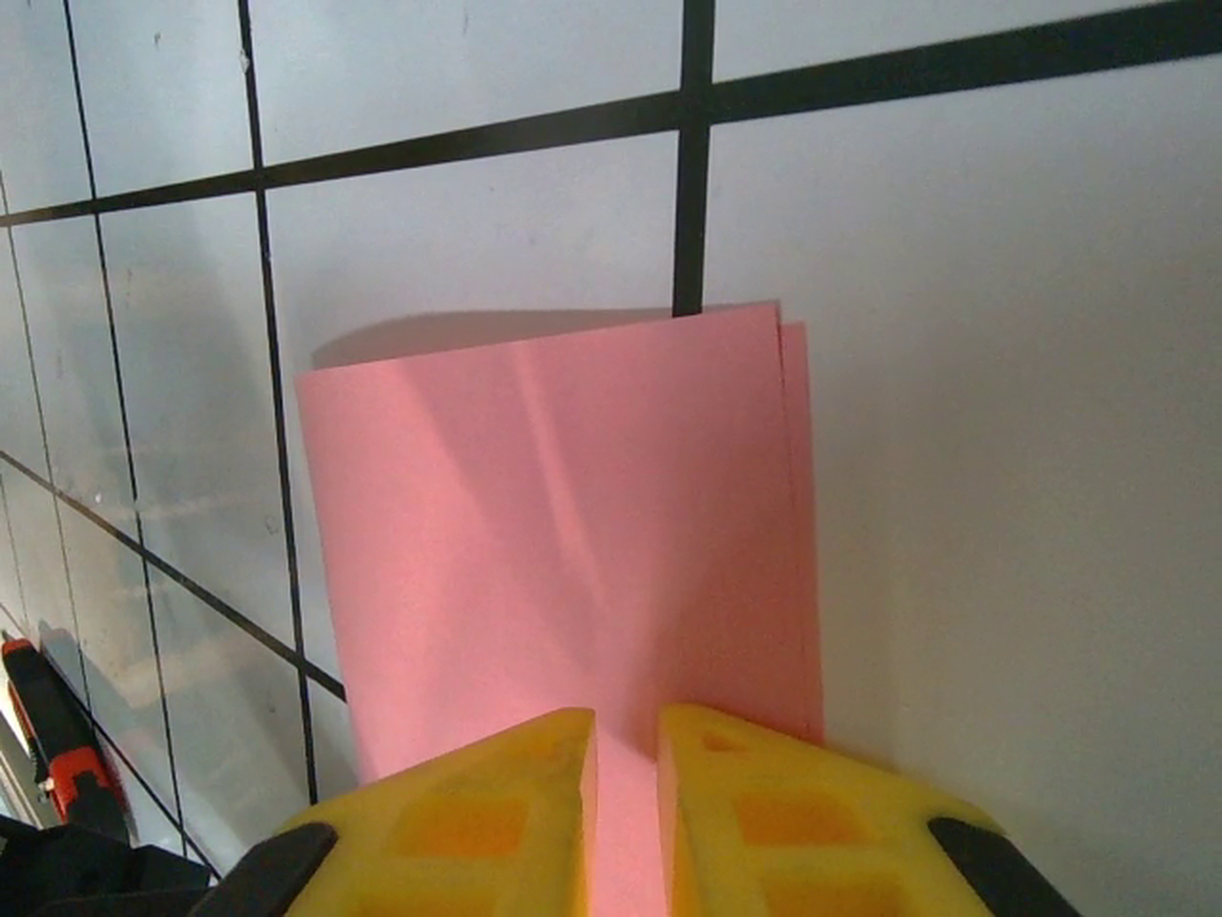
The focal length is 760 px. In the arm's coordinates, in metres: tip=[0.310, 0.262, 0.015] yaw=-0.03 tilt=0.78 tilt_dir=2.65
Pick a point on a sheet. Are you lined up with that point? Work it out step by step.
Sheet: at (554, 516)
Where the gripper would land if lowered vertically: (643, 735)
Error right in the picture ≈ -0.012 m
Error up in the picture ≈ 0.028 m
Picture right, in the arm's axes = (cos(yaw), sin(yaw)) = (cos(-0.03), sin(-0.03)) = (1.000, -0.030)
Picture up, in the arm's axes = (-sin(yaw), cos(yaw)) = (0.030, 1.000)
Move = error right × picture right + error up × picture up = -0.012 × (1.000, -0.030) + 0.028 × (0.030, 1.000) = (-0.011, 0.028) m
Target = tip + move = (0.310, 0.262) + (-0.011, 0.028) = (0.299, 0.290) m
Length of the move = √((-0.011)² + 0.028²) = 0.030 m
Lined up (within 0.02 m)? 0.030 ≥ 0.02, so no
